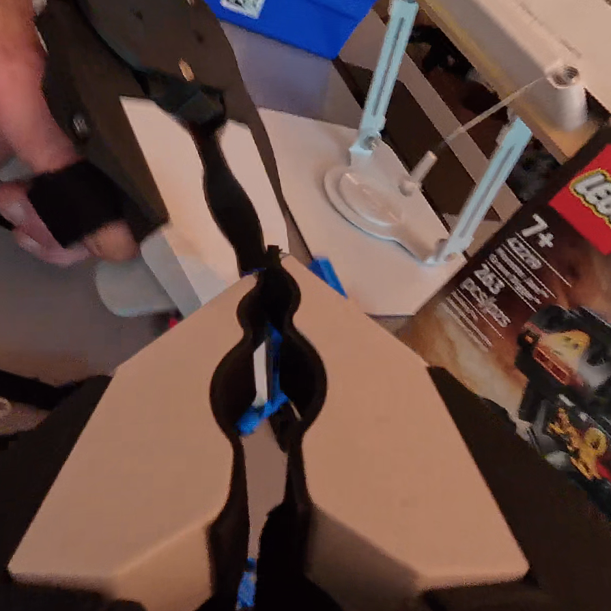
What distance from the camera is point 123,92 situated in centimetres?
16.3

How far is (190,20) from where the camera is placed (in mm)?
201

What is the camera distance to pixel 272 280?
12.5 cm

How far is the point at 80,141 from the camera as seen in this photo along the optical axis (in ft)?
0.509

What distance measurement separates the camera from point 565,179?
220 millimetres

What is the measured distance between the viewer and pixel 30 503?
68mm

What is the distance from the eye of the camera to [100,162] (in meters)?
0.154

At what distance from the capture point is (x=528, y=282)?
0.786 ft

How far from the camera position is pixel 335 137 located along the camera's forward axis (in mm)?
521
